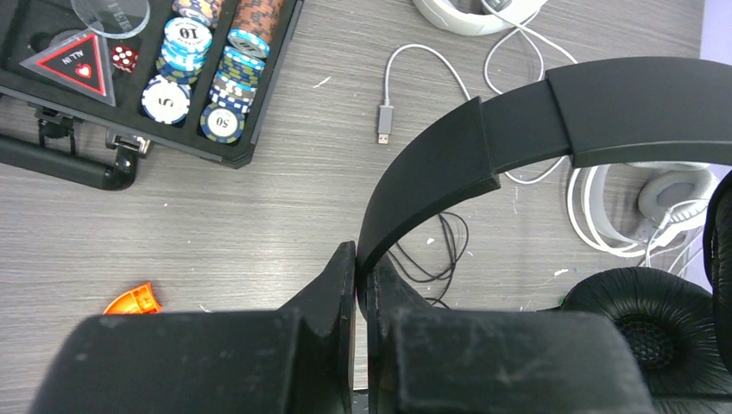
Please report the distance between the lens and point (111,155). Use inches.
around 14.4 inches

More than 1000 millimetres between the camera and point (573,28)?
no

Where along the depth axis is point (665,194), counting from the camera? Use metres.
around 0.569 metres

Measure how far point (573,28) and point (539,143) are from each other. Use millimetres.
around 619 millimetres

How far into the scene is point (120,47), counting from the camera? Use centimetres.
around 32.6 centimetres

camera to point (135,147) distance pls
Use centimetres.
around 34.0 centimetres

